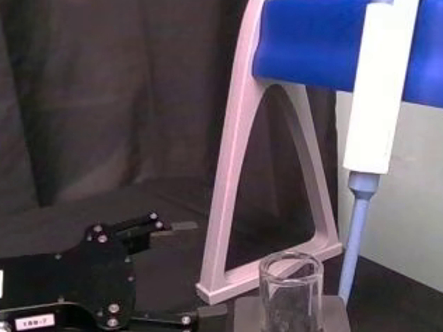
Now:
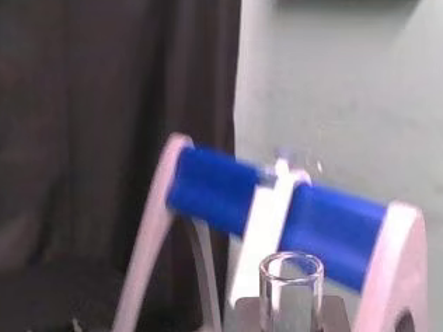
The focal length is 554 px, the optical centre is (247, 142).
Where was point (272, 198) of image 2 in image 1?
[391, 16]
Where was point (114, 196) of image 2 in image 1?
[203, 110]
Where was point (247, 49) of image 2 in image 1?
out of view
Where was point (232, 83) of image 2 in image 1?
out of view
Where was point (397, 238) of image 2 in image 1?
out of view
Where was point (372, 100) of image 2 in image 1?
out of view
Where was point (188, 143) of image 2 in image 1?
out of view
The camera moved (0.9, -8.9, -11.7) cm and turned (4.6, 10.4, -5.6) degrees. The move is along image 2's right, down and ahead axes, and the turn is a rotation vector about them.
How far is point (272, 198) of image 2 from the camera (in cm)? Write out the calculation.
Same point in image 1: (391, 16)
Lens distortion: small
Without the rotation = (391, 16) rotated by (-4.6, -10.4, 5.6) degrees = (295, 74)
Parallax in y = 74 - 198 = -124 px
Pixels from centre = 74 - 142 = -68 px
Depth = (focal length * move down - pixels from centre * move ahead) / parallax = (554 * (-8.9) - (-68) * (-11.7)) / (-124) = (-4930.6 - 795.6) / (-124) = -5726.2 / (-124) = 46.2 cm
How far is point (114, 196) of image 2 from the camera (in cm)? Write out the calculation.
Same point in image 1: (203, 110)
Lens distortion: small
Without the rotation = (203, 110) rotated by (-4.6, -10.4, 5.6) degrees = (101, 145)
Parallax in y = 145 - 196 = -51 px
Pixels from centre = 145 - 142 = 3 px
Depth = (focal length * move down - pixels from centre * move ahead) / parallax = (554 * (-8.9) - 3 * (-11.7)) / (-51) = (-4930.6 - (-35.1)) / (-51) = -4895.5 / (-51) = 96.0 cm
